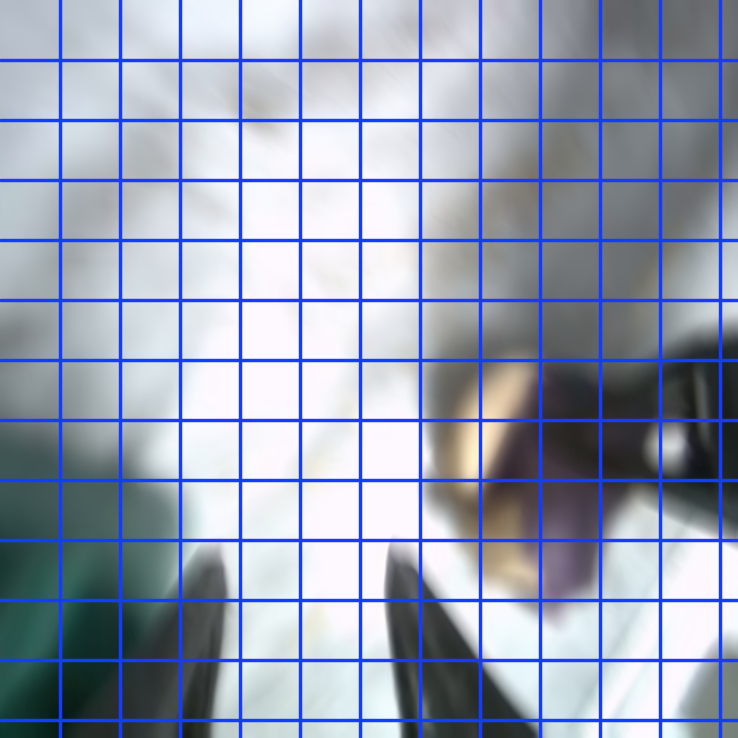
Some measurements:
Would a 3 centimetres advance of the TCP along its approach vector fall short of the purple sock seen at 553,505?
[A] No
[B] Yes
B

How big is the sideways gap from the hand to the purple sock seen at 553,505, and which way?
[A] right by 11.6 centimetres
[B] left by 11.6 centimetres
A

